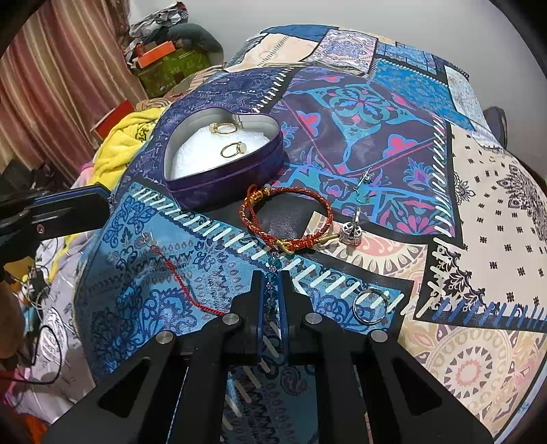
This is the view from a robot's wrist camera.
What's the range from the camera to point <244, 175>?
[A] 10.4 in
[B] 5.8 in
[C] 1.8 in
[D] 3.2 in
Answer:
B
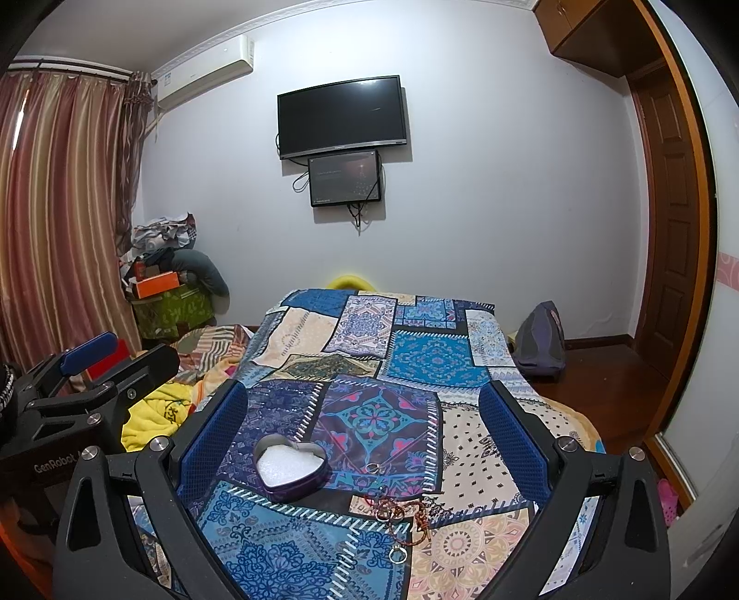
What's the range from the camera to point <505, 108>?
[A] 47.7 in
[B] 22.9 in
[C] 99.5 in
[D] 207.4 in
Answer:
A
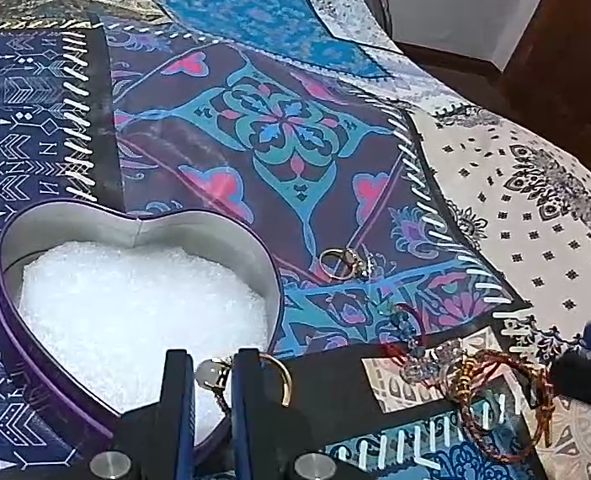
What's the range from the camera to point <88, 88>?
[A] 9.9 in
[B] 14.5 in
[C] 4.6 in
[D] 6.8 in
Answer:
A
